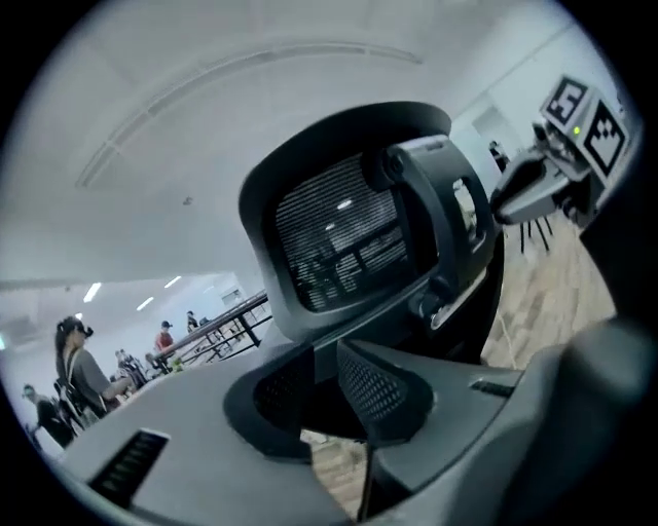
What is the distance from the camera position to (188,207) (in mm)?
2060

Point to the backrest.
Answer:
(340, 231)
